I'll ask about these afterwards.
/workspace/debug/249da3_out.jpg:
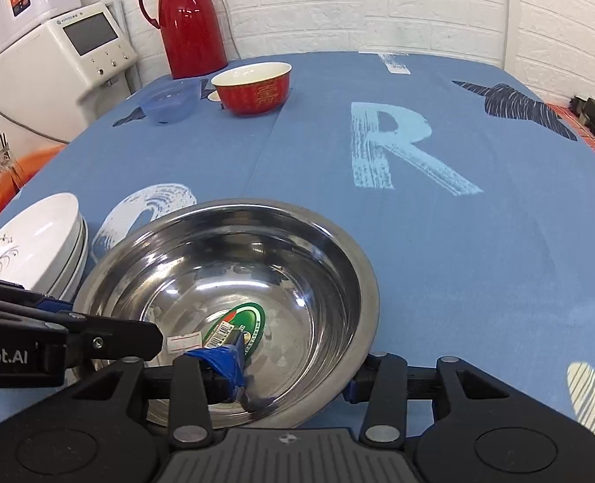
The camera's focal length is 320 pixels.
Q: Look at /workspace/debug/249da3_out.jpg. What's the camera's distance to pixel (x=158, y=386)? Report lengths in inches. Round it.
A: 3 in.
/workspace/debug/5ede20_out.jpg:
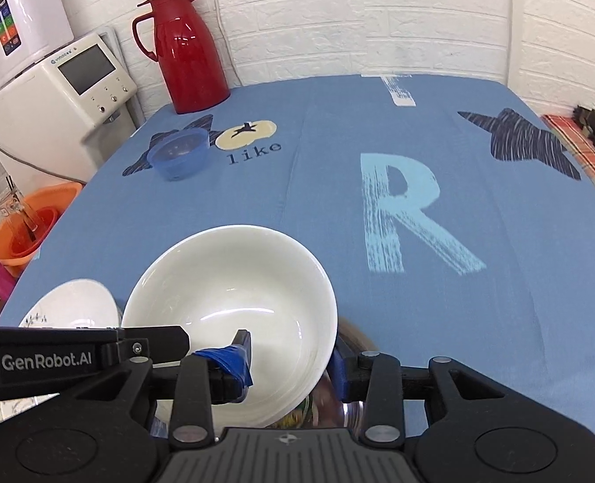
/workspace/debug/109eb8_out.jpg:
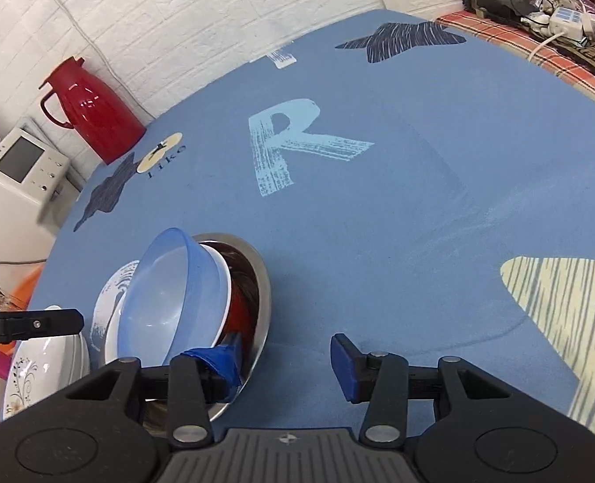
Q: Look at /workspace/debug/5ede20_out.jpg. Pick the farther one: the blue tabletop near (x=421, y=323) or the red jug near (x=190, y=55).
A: The red jug.
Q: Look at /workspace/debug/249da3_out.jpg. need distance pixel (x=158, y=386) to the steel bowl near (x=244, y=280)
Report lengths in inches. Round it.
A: 4 in.
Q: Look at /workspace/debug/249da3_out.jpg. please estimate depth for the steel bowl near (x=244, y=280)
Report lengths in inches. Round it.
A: 7 in.
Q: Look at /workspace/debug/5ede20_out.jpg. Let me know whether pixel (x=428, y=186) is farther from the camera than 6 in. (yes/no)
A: Yes.
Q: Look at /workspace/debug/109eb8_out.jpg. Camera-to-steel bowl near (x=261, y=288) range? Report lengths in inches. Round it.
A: 6 in.
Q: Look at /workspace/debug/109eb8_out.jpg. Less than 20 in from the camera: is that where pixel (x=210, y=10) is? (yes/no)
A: No.
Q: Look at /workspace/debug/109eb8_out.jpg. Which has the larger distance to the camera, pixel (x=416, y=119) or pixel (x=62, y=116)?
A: Pixel (x=62, y=116).
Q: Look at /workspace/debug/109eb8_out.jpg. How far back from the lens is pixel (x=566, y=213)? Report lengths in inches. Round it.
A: 6 in.
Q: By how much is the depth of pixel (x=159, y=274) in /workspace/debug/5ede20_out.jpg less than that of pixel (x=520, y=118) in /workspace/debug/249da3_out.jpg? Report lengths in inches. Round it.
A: 9 in.
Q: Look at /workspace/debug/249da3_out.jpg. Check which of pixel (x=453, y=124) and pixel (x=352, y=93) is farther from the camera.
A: Pixel (x=352, y=93).
